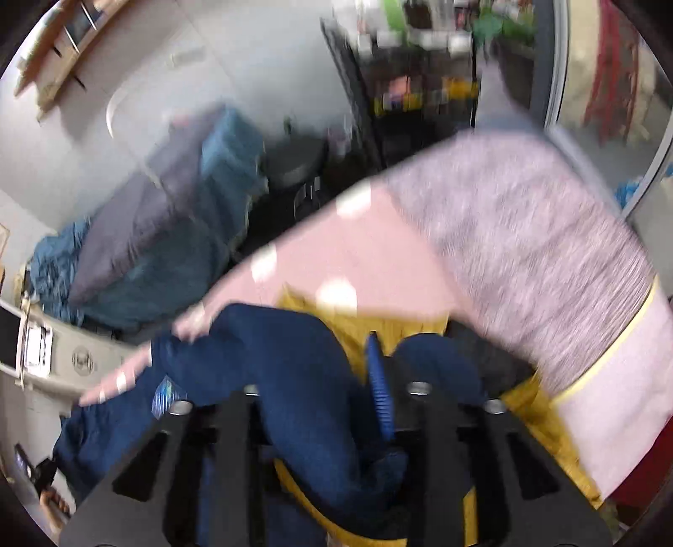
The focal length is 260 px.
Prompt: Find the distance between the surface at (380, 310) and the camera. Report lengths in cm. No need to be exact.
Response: Roughly 35cm

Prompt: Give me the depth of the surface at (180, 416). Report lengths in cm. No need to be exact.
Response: Roughly 6cm

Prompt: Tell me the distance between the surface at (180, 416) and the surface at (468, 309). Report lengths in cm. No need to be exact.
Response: Roughly 33cm

